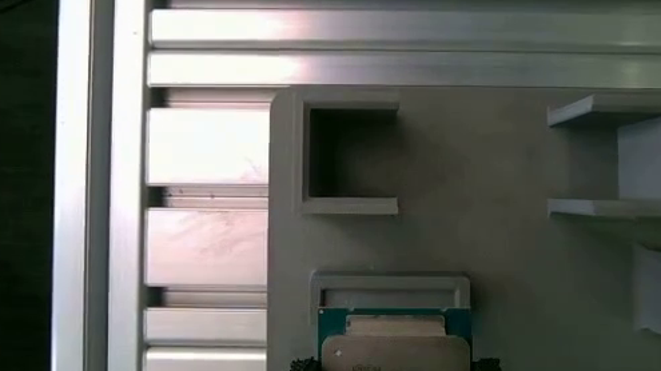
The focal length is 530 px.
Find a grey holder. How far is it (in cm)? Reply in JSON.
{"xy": [629, 140], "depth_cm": 19.5}
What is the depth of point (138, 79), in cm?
21.2
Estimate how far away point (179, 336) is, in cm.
21.0
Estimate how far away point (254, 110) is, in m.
0.212
